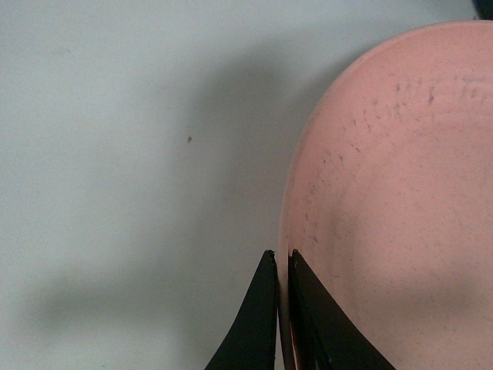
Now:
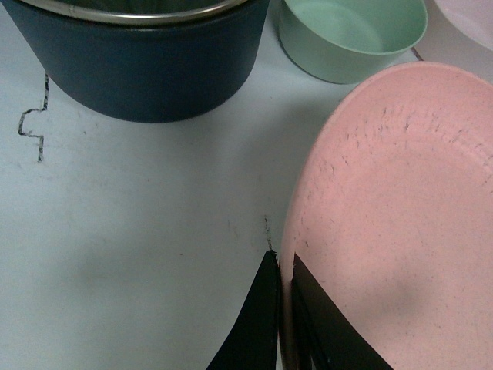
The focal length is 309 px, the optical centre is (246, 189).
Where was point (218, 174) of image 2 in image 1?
out of view
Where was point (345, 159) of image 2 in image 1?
moved
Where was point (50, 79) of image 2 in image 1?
out of view
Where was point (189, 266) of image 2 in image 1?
out of view
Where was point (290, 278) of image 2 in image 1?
on the gripper
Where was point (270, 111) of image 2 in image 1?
out of view
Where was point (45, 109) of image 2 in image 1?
out of view
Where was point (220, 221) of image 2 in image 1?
out of view
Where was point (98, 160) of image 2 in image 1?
out of view
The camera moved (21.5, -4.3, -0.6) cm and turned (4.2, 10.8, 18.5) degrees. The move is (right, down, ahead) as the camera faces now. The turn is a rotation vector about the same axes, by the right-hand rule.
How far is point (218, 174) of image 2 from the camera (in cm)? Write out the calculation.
In image 1: out of view, so can't triangulate
Estimated depth ≈ 20.3 cm
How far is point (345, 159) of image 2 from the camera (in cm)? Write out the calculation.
In image 1: it moved, so can't triangulate
Estimated depth ≈ 14.3 cm
